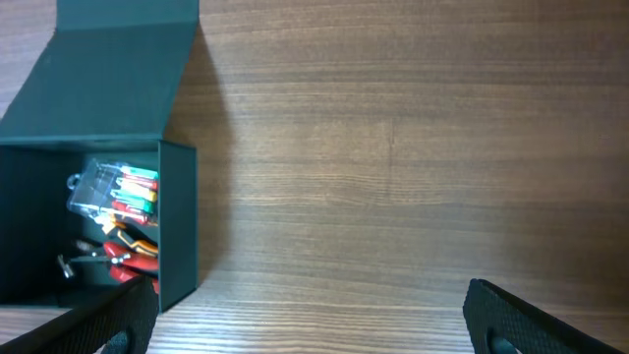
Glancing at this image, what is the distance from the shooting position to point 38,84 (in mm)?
378

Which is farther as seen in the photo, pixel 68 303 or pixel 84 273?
pixel 84 273

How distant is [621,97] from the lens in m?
0.358

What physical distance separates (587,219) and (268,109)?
1.281 feet

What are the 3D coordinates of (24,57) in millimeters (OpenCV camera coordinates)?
(-394, -162, 433)

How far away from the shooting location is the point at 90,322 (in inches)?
2.67

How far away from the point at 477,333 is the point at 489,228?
322mm

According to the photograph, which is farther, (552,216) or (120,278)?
(120,278)

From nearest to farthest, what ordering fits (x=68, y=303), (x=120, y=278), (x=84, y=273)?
(x=68, y=303) → (x=120, y=278) → (x=84, y=273)

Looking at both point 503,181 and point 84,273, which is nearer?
point 503,181

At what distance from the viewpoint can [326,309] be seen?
0.383 metres

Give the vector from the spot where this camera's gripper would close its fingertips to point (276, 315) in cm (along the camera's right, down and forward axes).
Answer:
(-4.2, 13.5, 29.4)

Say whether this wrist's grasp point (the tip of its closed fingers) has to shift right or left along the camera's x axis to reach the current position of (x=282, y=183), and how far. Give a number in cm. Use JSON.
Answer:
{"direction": "left", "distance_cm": 3.5}

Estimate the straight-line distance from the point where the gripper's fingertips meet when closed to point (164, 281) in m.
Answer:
0.286

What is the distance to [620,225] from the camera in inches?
13.93

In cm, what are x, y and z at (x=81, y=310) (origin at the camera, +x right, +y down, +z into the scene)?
(-5.1, 3.0, 7.0)

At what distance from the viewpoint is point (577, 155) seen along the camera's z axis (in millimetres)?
361

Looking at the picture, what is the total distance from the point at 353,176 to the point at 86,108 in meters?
0.311

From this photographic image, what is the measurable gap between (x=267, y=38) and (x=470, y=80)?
25.1 centimetres

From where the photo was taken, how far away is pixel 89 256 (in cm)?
40.3

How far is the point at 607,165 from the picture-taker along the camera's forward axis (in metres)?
0.357

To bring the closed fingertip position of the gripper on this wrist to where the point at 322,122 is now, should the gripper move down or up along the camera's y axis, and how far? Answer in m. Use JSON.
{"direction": "up", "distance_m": 0.100}

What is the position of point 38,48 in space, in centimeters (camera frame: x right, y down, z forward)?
(-37.2, -17.4, 43.1)

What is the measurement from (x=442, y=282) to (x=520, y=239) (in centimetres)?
10.1

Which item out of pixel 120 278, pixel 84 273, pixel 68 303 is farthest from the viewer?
pixel 84 273

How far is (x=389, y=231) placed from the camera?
0.378m

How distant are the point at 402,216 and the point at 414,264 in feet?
0.187
